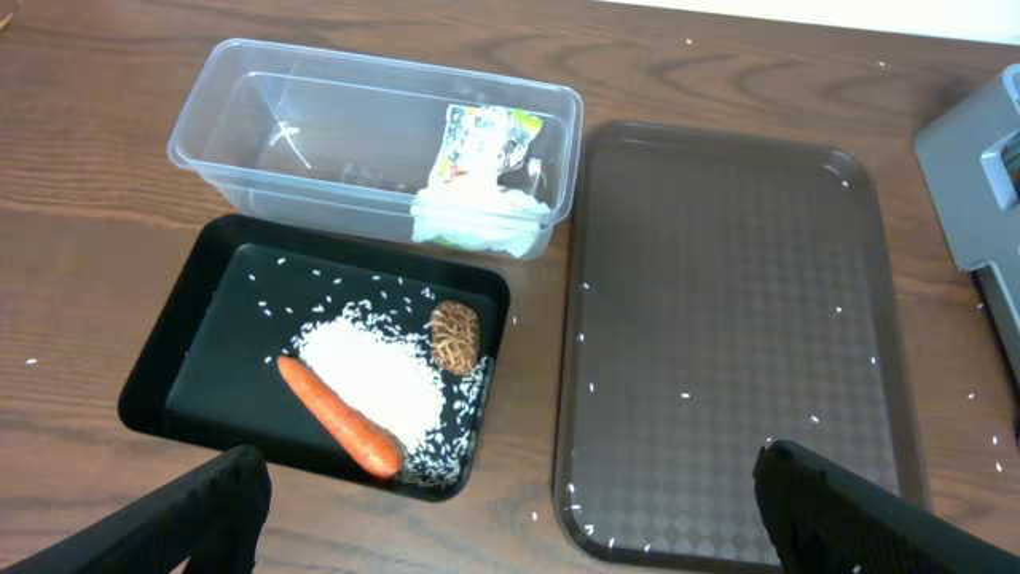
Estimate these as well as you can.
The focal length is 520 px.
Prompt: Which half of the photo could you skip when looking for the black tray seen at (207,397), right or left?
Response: right

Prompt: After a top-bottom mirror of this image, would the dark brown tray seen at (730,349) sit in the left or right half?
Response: right

